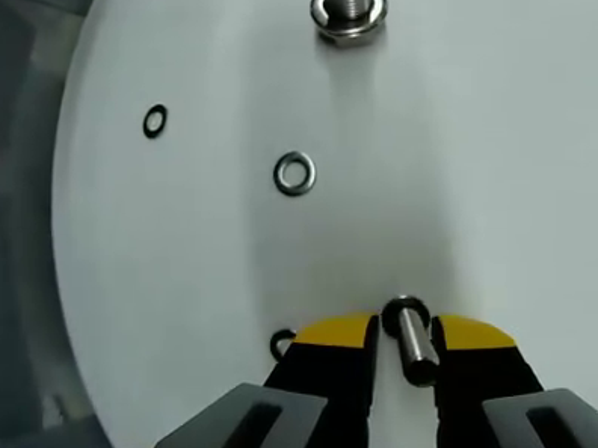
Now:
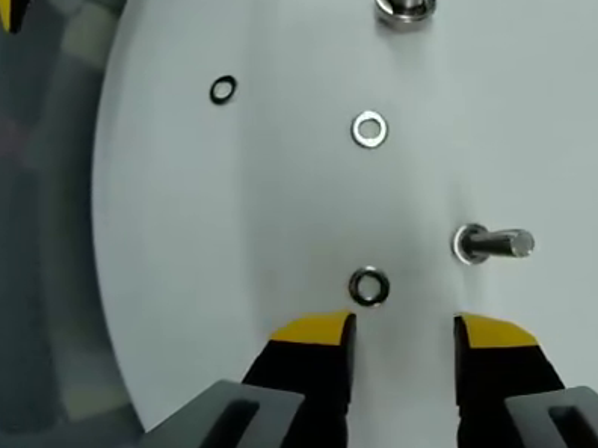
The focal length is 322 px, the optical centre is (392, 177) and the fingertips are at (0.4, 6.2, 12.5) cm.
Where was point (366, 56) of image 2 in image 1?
[305, 79]
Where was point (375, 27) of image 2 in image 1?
[316, 44]
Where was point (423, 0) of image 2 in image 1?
[368, 8]
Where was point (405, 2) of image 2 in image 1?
[347, 12]
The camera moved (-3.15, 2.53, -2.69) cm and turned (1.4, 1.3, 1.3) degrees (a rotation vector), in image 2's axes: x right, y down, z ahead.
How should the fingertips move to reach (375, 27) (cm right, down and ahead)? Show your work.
In image 1: (316, 44)
Lens distortion: large, but it has little effect on this depth
Corrected for the turn = (316, 44) rotated by (-1.4, -1.3, -1.3) degrees = (306, 54)
Parallax in x = 306 - 375 = -69 px
Pixels from centre = 306 - 392 = -86 px
Depth = (focal length * move right - pixels from centre * move ahead) / parallax = (322 * (-3.15) - (-86) * (-2.69)) / (-69) = (-1014.3 - 231.34) / (-69) = -1245.64 / (-69) = 18.1 cm
Right of the camera ≈ -1.0 cm
Down from the camera ≈ -9.2 cm
Offset = (right, down, depth) - fingertips = (-1.0, -9.2, 18.1) - (0.4, 6.2, 12.5) = (-1.4, -15.4, 5.6) cm
Would closing now pinch that exact spot? no
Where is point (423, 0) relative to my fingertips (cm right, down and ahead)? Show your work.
In image 1: (368, 8)
Lens distortion: too large to triangulate
Depth by eye ≈ 16.1 cm
Right of the camera ≈ 1.7 cm
Down from the camera ≈ -9.9 cm
Offset = (right, down, depth) - fingertips = (1.7, -9.9, 16.1) - (0.4, 6.2, 12.5) = (1.3, -16.1, 3.6) cm
Would closing now pinch that exact spot? no
